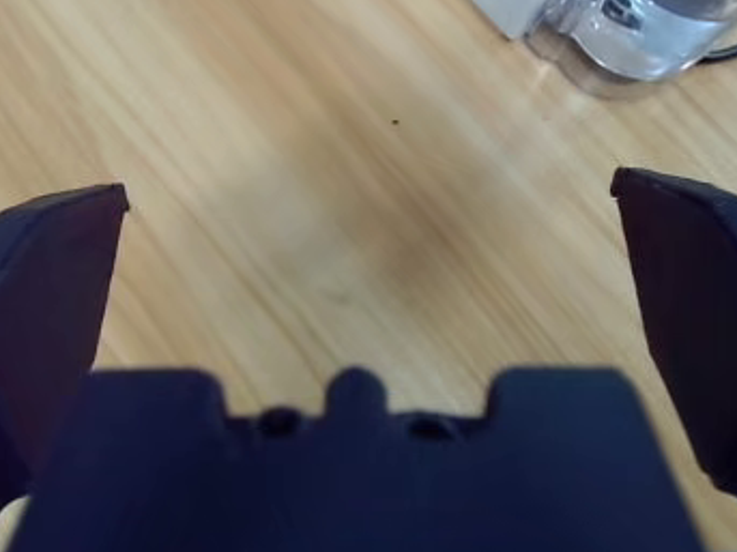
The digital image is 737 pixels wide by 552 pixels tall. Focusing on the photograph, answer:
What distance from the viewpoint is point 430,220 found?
30.4cm

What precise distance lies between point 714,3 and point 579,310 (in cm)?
14.0

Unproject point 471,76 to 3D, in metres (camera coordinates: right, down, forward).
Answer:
(0.052, -0.101, 0.317)

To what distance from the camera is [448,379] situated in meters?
0.293

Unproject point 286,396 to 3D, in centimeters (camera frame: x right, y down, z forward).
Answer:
(-3.6, 5.3, 28.6)

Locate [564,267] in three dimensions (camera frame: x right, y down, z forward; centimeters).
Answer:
(9.2, -0.4, 30.4)

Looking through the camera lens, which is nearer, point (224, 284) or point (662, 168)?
point (224, 284)

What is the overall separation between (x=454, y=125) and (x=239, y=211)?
0.113 m

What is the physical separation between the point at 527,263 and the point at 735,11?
0.132 metres

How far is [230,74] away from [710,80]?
0.804 feet

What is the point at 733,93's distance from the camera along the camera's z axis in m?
0.325

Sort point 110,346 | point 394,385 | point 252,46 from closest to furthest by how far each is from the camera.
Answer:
point 110,346 < point 394,385 < point 252,46

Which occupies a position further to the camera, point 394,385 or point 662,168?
point 662,168

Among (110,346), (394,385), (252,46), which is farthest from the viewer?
(252,46)

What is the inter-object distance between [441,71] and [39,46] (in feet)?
0.658

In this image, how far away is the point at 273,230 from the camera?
297 mm

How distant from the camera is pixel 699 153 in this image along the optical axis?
1.045 feet

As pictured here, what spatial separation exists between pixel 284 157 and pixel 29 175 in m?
0.120

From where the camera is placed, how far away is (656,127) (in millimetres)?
319

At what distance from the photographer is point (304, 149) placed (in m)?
0.305

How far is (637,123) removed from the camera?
1.045 ft

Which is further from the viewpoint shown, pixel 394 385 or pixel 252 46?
pixel 252 46

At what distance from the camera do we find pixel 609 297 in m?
0.304
